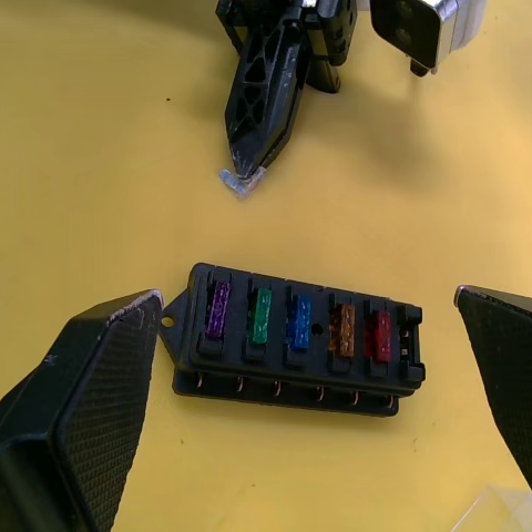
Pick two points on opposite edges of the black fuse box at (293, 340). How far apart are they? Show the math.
True size ≈ 4.9 cm
Edges: (286, 405), (300, 283)
Size in pixels = √((300 - 286)² + (405 - 283)²) = 123 px
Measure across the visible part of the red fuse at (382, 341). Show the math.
True size ≈ 2.1 cm
Edges: (382, 310), (382, 362)
Size in pixels = 362 - 310 = 52 px
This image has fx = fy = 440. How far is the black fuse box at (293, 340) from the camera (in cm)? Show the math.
Depth = focal length · true size / size in pixels = 440 · 4.9 / 123 = 17.5 cm
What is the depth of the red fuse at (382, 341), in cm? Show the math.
Depth = focal length · true size / size in pixels = 440 · 2.1 / 52 = 17.8 cm
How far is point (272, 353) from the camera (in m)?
0.164
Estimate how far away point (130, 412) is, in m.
0.081
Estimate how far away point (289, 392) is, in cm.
17.6
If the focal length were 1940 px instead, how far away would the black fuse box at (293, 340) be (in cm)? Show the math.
Depth = focal length · true size / size in pixels = 1940 · 4.9 / 123 = 77.3 cm
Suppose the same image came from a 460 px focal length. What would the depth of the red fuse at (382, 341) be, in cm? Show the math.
Depth = focal length · true size / size in pixels = 460 · 2.1 / 52 = 18.6 cm
